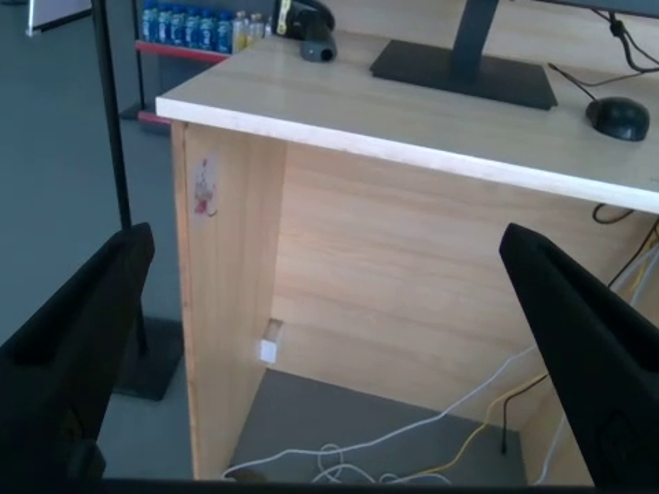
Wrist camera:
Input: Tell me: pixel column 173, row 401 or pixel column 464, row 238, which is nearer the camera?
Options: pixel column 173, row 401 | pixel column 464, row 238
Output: pixel column 464, row 238
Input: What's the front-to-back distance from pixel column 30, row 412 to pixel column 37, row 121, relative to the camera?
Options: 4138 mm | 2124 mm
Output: 2124 mm
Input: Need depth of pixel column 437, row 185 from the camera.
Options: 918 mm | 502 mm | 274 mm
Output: 918 mm
